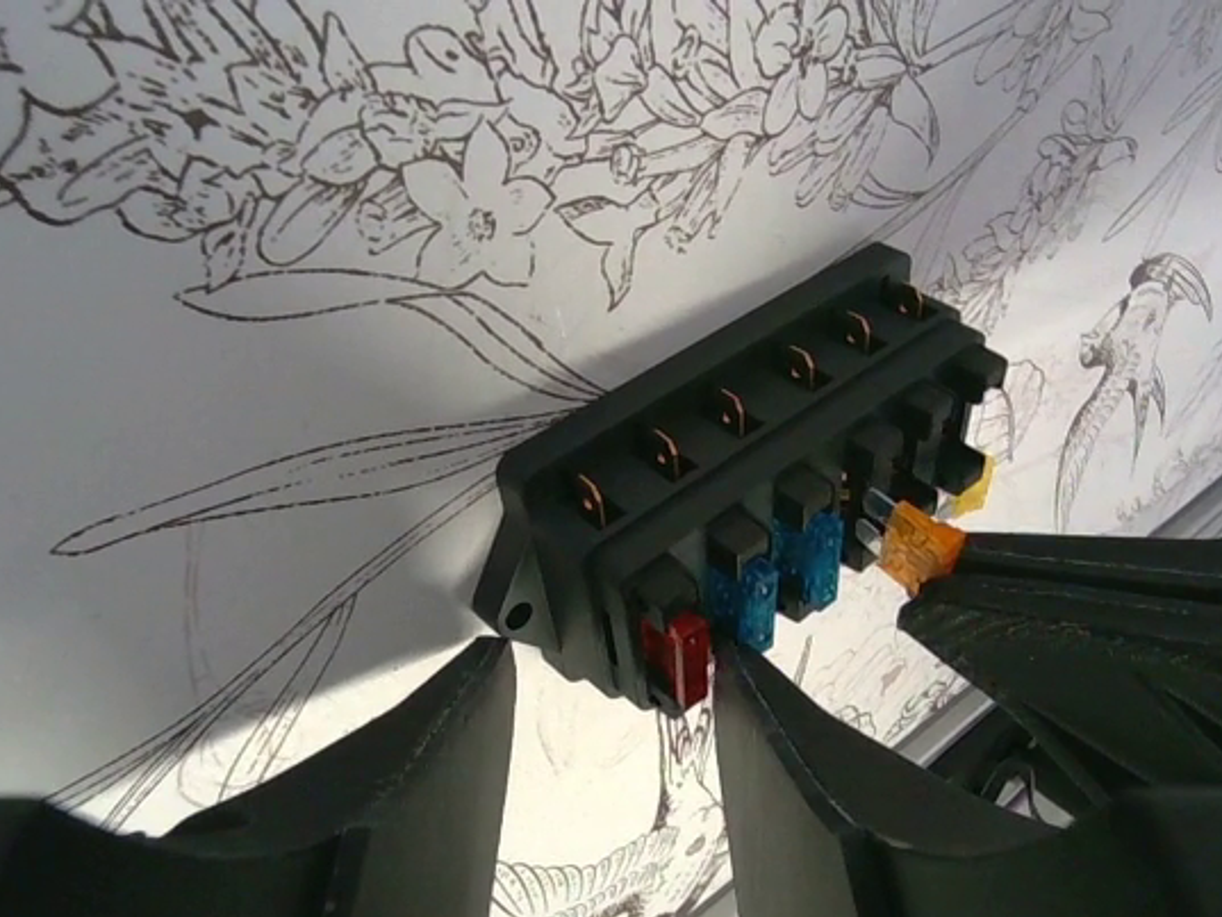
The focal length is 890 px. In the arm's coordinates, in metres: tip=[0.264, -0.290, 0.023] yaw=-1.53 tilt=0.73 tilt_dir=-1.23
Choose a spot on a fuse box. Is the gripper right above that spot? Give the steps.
Fuse box: at (756, 490)
Spot straight below the gripper: (582, 656)
Offset right in the picture ≈ 0.028 m
Offset up in the picture ≈ 0.027 m
Picture right, in the arm's axes = (cos(yaw), sin(yaw)) = (cos(-1.53), sin(-1.53)) = (0.041, -0.999)
Picture up, in the arm's axes = (-sin(yaw), cos(yaw)) = (0.999, 0.041)
Move = offset right × picture right + offset up × picture up = 0.028 × (0.041, -0.999) + 0.027 × (0.999, 0.041) = (0.028, -0.027) m
Target = tip + move = (0.264, -0.290) + (0.028, -0.027) = (0.292, -0.317) m
Length of the move = √(0.028² + (-0.027)²) = 0.039 m
Lined up (within 0.02 m)? 0.039 ≥ 0.02, so no
